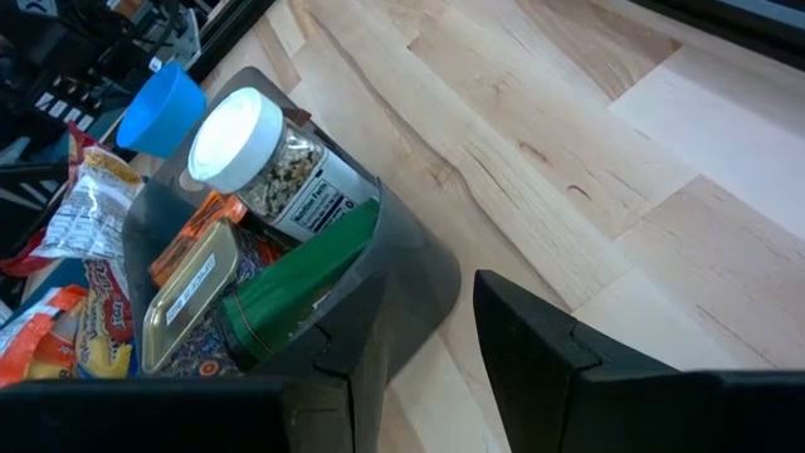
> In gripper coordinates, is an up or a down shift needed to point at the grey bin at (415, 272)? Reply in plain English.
To aim directly at the grey bin at (415, 272), the end effector must shift, in its own frame, down.
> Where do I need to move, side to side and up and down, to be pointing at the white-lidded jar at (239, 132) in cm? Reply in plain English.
7.4 cm to the left and 3.4 cm up, then it's aligned.
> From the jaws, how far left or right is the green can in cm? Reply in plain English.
5.0 cm to the left or so.
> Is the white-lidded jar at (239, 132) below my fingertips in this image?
No.
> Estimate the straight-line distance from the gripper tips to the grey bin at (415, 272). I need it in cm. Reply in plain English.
roughly 5.7 cm
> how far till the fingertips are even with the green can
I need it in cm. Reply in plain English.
4.1 cm or so.
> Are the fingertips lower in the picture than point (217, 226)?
Yes.
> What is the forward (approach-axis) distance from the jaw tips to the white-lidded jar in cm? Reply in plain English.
About 6.8 cm.
